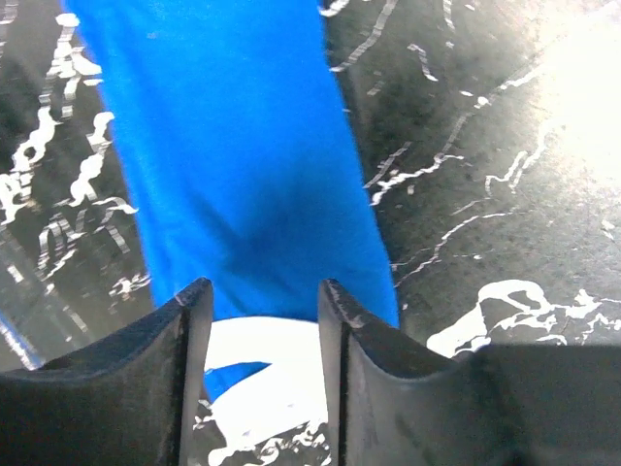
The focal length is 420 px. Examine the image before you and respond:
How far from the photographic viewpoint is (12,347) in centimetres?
28.2

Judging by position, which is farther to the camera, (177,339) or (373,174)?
(373,174)

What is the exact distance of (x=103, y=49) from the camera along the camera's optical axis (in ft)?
0.55

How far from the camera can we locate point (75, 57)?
0.603 ft

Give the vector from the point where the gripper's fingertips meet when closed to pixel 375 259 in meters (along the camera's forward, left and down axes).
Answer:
(0.015, -0.041, -0.009)

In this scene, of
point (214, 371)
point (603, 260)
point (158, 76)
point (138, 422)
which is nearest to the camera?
point (138, 422)

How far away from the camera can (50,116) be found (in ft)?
0.66

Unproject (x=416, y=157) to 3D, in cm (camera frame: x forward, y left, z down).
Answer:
(14.8, -3.6, -2.6)

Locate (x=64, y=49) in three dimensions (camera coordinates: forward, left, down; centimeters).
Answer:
(18.4, 11.2, -8.4)

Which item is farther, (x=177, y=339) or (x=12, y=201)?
(x=12, y=201)

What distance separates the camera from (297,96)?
0.15 meters

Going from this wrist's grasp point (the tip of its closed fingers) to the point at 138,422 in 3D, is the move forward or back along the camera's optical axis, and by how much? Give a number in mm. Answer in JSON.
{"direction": "back", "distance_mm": 74}

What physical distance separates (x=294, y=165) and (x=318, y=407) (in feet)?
0.35

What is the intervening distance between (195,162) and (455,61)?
102 mm

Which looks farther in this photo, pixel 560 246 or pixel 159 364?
pixel 560 246

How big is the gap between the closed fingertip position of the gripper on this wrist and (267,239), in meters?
0.03

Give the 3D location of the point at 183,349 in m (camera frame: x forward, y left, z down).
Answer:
(0.109, 0.034, 0.031)

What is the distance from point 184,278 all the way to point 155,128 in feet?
0.21

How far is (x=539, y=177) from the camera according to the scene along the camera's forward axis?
5.40 inches

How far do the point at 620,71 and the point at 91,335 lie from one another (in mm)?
273

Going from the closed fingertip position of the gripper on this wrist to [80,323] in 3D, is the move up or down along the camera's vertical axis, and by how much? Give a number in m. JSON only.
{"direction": "down", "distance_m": 0.036}

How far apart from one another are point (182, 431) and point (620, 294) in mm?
141

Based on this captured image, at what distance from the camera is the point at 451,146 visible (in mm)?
143

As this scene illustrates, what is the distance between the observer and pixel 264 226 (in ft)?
0.55

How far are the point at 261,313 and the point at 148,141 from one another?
8.7 centimetres

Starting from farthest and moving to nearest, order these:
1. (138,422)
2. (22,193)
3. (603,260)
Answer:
(22,193), (603,260), (138,422)

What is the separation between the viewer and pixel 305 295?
171 mm
